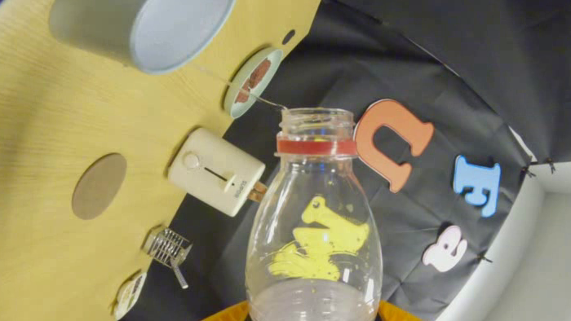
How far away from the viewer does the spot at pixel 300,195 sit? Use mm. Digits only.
95

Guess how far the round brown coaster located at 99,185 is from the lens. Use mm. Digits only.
285

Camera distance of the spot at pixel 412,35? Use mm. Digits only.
826

